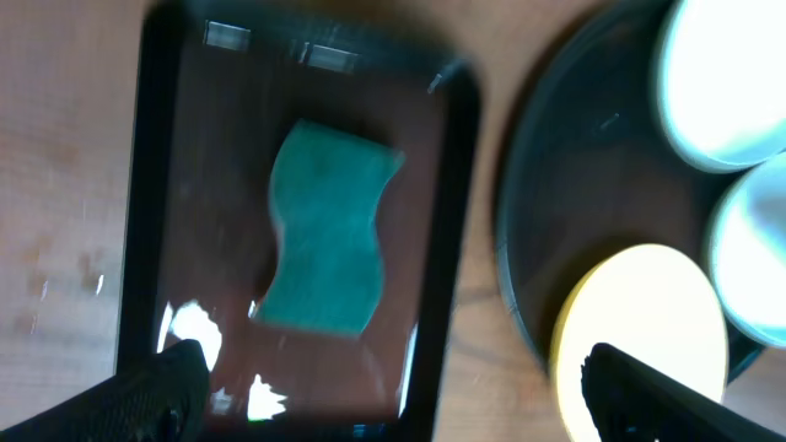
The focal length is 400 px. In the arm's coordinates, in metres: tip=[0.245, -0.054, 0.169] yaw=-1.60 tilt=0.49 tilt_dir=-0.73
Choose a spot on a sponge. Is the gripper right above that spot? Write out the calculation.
Sponge: at (327, 227)
Going straight down, the gripper lands at: (312, 257)
Error right in the picture ≈ 0.009 m
Error up in the picture ≈ 0.017 m
Picture right, in the arm's axes = (cos(yaw), sin(yaw)) = (cos(-1.60), sin(-1.60)) = (-0.029, -1.000)
Picture up, in the arm's axes = (-sin(yaw), cos(yaw)) = (1.000, -0.029)
Move = error right × picture right + error up × picture up = 0.009 × (-0.029, -1.000) + 0.017 × (1.000, -0.029) = (0.017, -0.009) m
New position = tip + move = (0.245, -0.054) + (0.017, -0.009) = (0.262, -0.063) m
Length of the move = √(0.017² + (-0.009)²) = 0.019 m
Lined up (within 0.02 m)? 0.019 < 0.02, so yes
